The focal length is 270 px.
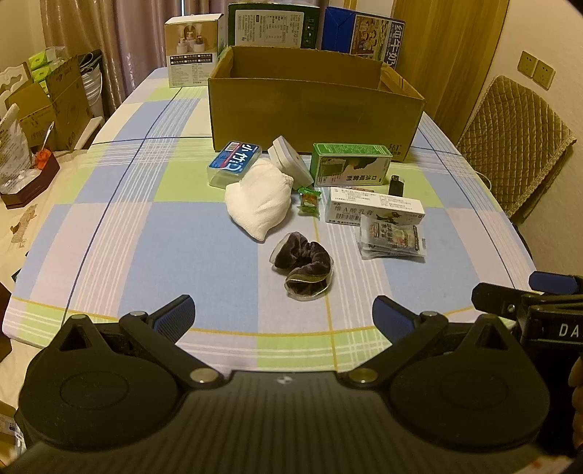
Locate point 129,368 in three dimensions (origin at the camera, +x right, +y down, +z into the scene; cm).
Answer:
(-4.0, 3.5, 5.6)

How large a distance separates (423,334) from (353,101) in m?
0.368

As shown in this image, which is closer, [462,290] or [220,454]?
[220,454]

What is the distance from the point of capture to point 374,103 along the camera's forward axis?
14.24 inches

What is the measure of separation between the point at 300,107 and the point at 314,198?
140 mm

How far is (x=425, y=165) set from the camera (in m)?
0.462

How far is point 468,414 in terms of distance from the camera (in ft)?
0.125

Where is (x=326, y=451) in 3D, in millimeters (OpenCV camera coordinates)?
(8, 40, 37)

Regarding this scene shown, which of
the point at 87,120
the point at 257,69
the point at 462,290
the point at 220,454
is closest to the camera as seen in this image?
the point at 220,454

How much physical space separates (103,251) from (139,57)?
1604 mm

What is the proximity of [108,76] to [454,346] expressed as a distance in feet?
6.292

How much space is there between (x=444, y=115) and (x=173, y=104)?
40.35 inches

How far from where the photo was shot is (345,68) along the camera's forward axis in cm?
50.1

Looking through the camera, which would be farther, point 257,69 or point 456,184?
point 257,69

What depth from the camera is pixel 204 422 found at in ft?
0.143

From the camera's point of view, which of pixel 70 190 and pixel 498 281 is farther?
pixel 70 190

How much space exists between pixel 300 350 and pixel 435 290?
0.181 m

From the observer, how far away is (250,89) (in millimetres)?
344

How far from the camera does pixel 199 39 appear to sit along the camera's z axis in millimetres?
507

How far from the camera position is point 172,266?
11.15 inches

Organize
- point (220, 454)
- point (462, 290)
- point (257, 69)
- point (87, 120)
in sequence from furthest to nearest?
point (87, 120) → point (257, 69) → point (462, 290) → point (220, 454)

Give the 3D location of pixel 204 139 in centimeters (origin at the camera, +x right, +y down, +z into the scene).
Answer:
(-14.3, -16.5, 45.2)

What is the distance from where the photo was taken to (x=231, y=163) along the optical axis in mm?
359
